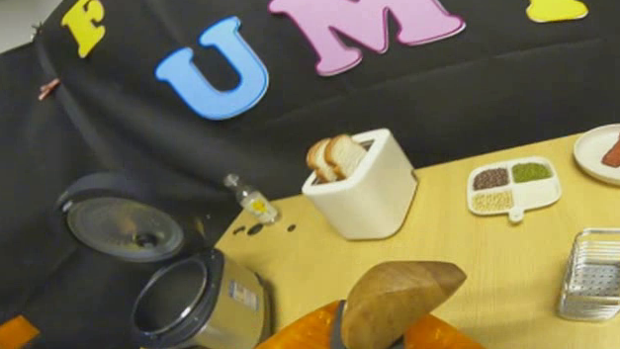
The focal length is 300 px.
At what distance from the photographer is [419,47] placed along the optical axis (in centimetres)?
53.2

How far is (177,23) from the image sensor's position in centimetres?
62.0

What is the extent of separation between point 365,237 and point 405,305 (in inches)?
17.19

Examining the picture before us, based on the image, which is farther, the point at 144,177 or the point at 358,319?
the point at 144,177

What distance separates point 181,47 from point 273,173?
0.504 meters

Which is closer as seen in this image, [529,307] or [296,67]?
[529,307]

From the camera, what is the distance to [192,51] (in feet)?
2.200

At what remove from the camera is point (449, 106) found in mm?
592

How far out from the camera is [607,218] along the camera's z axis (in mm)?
249

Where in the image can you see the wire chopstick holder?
(601, 273)

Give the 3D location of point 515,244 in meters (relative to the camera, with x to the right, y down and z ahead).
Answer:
(0.281, 0.107, 0.331)

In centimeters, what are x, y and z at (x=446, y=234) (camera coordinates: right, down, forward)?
(21.6, 10.8, 43.5)

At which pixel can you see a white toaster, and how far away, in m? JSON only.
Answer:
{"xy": [364, 189], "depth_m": 0.463}

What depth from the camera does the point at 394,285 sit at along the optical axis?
92mm

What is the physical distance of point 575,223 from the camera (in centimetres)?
28.7

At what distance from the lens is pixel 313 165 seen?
49.3 centimetres

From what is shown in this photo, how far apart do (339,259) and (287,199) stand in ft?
1.299

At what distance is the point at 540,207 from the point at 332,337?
422mm

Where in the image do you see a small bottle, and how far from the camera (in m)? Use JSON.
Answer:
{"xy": [249, 199], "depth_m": 0.736}

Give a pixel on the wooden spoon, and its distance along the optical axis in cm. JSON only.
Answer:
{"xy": [397, 298], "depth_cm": 9.0}

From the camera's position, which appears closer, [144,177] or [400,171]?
[400,171]
